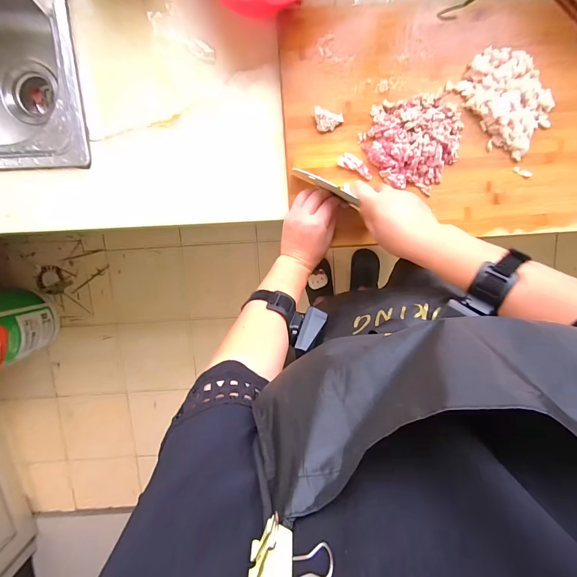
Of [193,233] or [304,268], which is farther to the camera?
[193,233]

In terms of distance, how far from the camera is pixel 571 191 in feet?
1.673

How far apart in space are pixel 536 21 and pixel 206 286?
121.5 cm

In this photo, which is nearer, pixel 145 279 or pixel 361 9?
pixel 361 9

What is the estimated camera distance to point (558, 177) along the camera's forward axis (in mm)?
501

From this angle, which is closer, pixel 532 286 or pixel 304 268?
pixel 532 286

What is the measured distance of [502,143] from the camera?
49.6cm

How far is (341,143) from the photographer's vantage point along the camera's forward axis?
20.01 inches

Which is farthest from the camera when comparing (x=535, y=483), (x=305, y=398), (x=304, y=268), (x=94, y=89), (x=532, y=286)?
(x=94, y=89)

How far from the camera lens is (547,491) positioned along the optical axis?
0.148 meters

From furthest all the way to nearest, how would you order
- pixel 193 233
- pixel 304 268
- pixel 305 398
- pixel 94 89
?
pixel 193 233
pixel 94 89
pixel 304 268
pixel 305 398

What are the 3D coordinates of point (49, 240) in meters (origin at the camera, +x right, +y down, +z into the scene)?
(-0.939, -0.189, 1.375)

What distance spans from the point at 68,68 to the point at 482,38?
0.620 meters

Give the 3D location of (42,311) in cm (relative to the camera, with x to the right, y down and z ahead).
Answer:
(-93.9, 9.3, 132.8)

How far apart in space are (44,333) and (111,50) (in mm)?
1191

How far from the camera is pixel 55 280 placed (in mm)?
1410

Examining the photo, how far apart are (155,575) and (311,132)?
520 mm

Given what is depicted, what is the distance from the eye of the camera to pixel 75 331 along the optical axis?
1.393m

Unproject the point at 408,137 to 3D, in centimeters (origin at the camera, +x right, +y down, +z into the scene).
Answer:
(17.8, -22.1, 48.1)

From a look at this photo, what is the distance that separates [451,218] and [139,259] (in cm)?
121.2

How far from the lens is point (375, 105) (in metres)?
0.494

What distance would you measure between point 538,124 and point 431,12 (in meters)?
0.231

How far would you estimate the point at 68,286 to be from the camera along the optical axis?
1387mm
